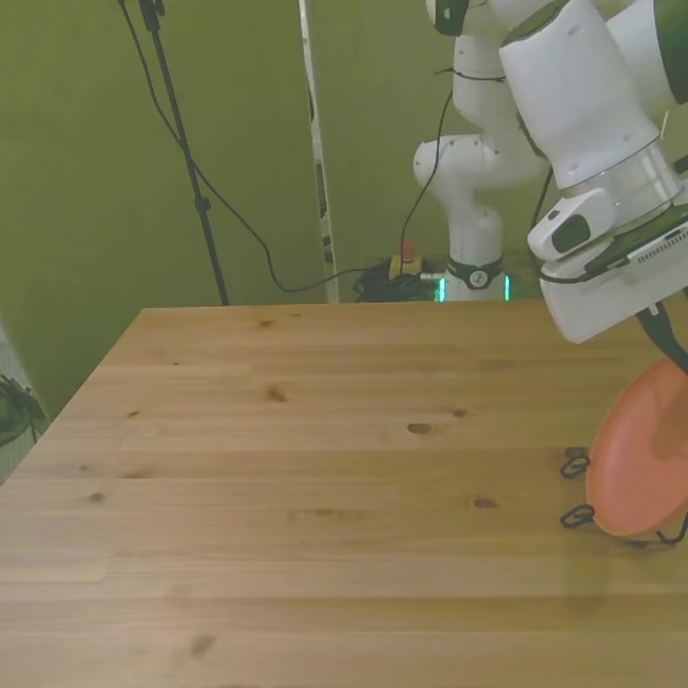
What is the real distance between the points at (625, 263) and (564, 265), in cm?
5.5
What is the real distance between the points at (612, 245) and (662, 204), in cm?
4.8
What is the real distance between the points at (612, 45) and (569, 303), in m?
0.198
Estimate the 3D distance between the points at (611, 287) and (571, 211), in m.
0.076
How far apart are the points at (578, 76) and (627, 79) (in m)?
0.039
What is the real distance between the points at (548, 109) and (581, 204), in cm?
7.6
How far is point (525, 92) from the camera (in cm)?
43.0
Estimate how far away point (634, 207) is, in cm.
42.9
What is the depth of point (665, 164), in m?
0.427
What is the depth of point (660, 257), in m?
0.462
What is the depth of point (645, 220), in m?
0.443
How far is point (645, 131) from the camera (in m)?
0.420
